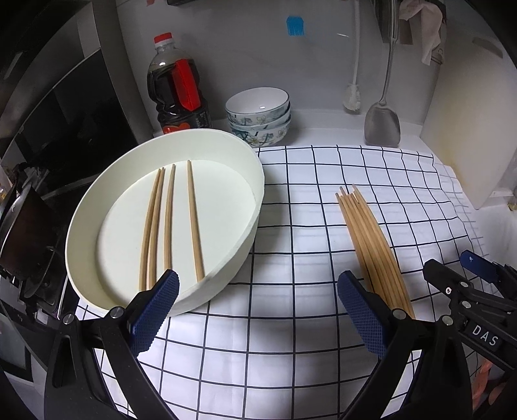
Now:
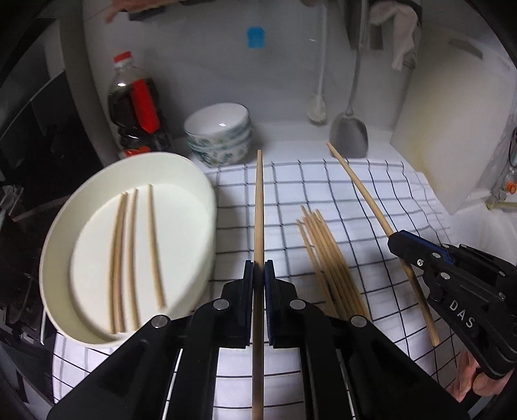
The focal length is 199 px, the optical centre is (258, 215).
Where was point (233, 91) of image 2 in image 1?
[272, 77]
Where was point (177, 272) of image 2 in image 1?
[219, 243]
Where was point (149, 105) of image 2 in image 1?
[191, 83]
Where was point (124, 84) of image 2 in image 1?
[165, 63]
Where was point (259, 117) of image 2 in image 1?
[297, 103]
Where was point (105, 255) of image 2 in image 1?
[140, 227]
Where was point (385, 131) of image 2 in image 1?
[416, 125]
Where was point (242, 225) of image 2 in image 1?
[284, 202]
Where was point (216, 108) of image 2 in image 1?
[256, 92]
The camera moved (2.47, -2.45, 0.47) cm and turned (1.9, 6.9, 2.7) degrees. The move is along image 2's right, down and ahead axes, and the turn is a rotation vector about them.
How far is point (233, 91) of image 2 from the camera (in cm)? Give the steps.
In image 1: (272, 77)
Lens distortion: too large to triangulate
Depth ≈ 33.9 cm
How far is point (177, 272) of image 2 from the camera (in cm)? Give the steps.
In image 1: (219, 243)
Lens distortion: too large to triangulate
Depth ≈ 21.3 cm
